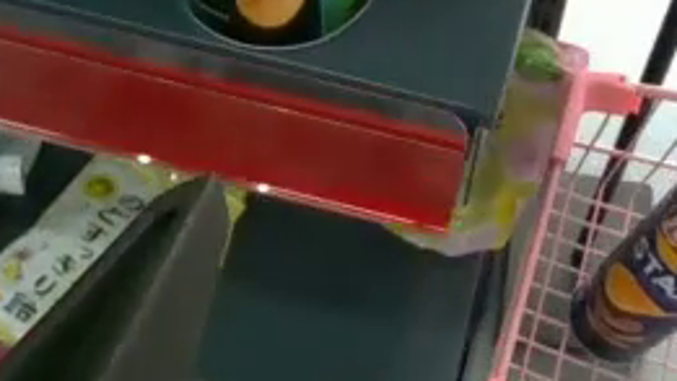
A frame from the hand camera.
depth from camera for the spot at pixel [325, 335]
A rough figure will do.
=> 68 centimeters
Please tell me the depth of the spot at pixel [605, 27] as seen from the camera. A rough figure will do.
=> 147 centimeters
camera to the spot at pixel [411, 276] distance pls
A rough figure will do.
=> 70 centimeters
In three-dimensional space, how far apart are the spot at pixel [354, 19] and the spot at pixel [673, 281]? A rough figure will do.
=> 26 centimeters
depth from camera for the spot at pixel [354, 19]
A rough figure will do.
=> 29 centimeters
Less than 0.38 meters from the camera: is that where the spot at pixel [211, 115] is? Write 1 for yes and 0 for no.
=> 1
